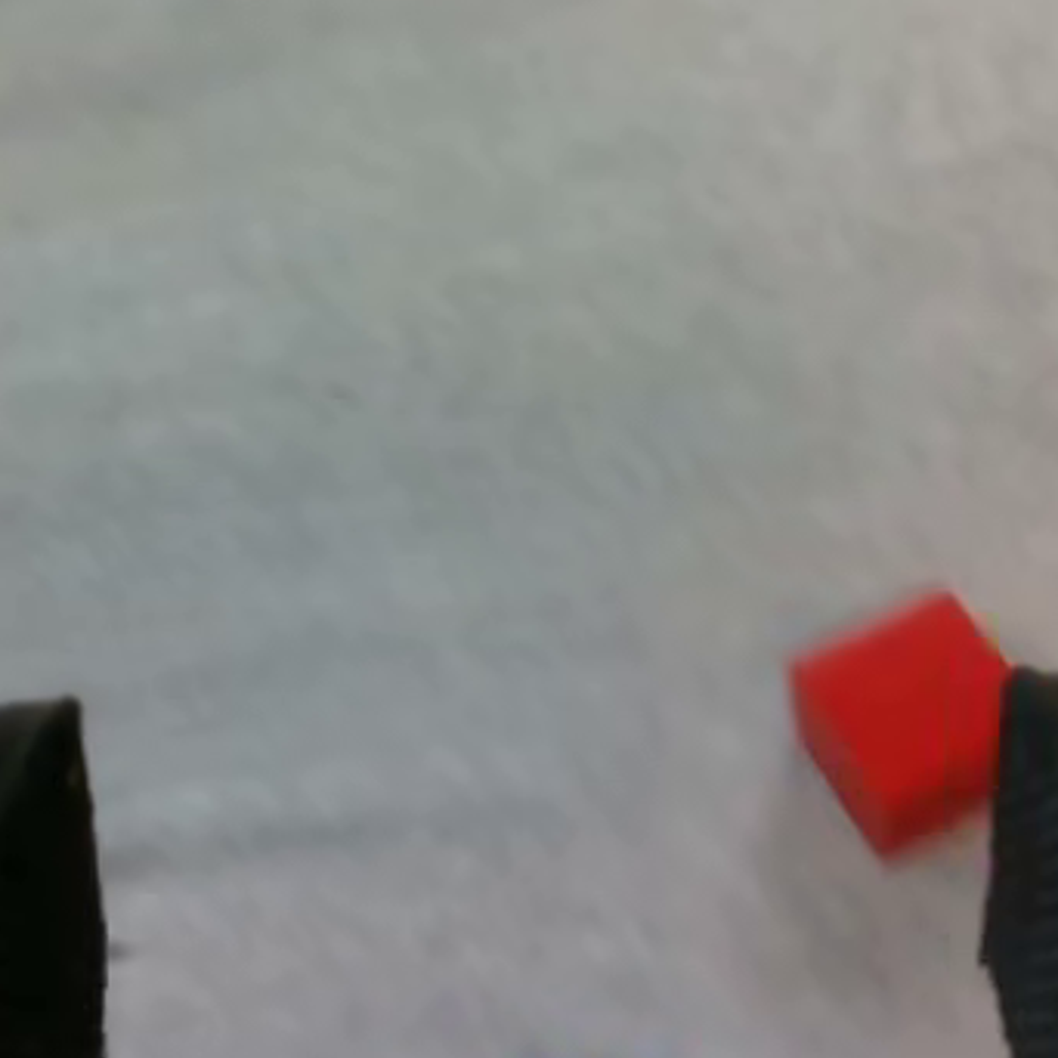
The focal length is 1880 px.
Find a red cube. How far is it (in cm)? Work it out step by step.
Location: (898, 716)
Opposite edges: (864, 628), (968, 815)
Span in the image = sqrt((968 - 864)**2 + (815 - 628)**2) = 214 px
Real span ~ 4.5 cm
Depth = focal length * real span / span in the image = 1880 * 4.5 / 214 = 39.5 cm
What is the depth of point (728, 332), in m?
0.509
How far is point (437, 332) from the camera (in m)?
0.533
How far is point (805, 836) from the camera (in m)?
0.427
